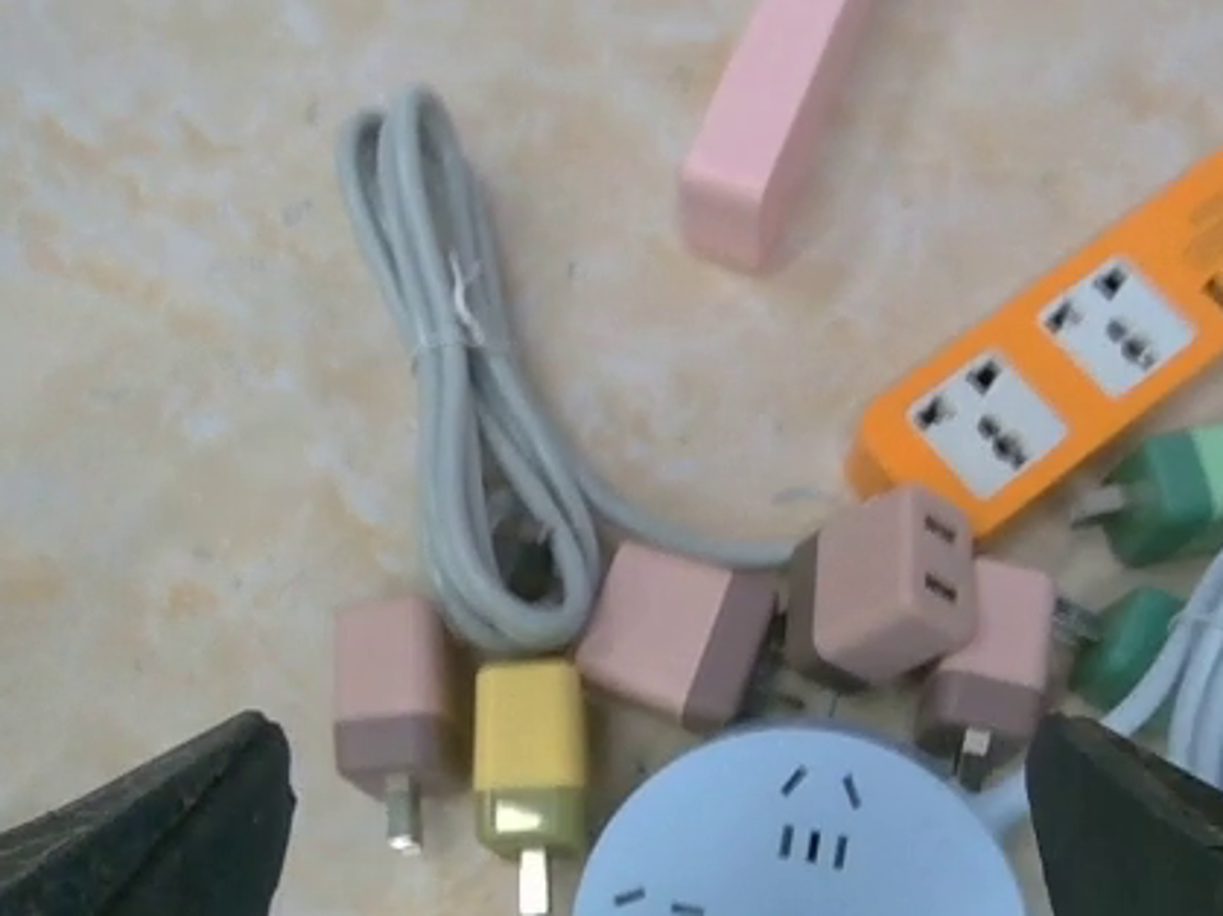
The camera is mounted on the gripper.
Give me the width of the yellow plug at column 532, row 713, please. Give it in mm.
Around 27 mm, I'd say.
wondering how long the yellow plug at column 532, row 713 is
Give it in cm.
Maybe 6.4 cm.
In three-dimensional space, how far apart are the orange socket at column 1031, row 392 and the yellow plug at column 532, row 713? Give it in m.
Roughly 0.162 m.
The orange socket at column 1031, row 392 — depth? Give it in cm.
Around 34.9 cm.
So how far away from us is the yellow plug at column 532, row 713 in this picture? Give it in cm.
Its depth is about 31.0 cm.
